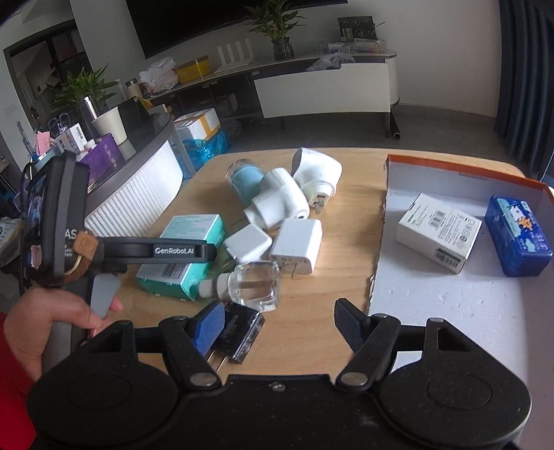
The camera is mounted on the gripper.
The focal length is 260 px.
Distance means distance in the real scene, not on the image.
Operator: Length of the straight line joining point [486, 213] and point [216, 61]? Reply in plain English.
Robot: I get 163.6 cm.
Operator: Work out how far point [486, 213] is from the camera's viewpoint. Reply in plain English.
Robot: It's about 21.5 cm away.
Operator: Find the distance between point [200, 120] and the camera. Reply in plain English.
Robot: I'd say 112.6 cm.
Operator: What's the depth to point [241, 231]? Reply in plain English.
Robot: Its depth is about 25.9 cm.
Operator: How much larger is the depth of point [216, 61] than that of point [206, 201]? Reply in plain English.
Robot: Close to 90.8 cm.
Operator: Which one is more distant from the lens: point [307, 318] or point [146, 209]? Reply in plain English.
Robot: Point [146, 209] lies farther out.
